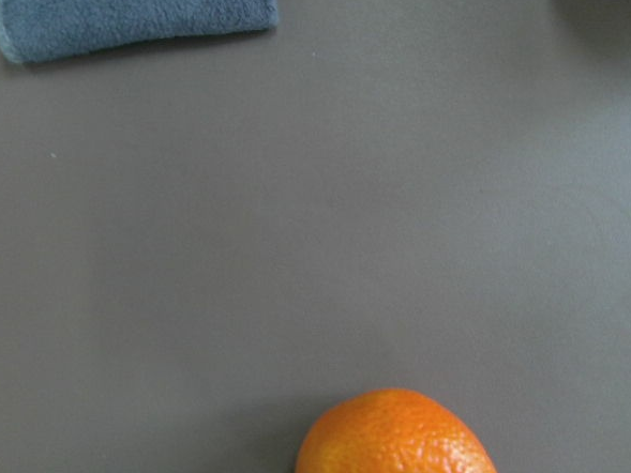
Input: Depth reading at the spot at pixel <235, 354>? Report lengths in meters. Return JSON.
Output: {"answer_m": 0.210}
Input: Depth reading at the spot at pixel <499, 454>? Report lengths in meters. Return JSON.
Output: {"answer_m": 0.205}
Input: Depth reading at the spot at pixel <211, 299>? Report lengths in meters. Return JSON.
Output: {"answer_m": 0.213}
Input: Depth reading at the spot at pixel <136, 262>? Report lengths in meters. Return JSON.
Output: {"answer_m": 0.215}
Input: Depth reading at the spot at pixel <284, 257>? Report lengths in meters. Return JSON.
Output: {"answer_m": 0.215}
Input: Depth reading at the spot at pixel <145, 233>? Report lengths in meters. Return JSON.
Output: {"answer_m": 0.216}
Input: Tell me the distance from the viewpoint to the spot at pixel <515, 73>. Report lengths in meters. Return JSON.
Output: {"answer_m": 0.225}
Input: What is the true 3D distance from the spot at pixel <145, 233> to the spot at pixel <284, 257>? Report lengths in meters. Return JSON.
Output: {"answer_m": 0.062}
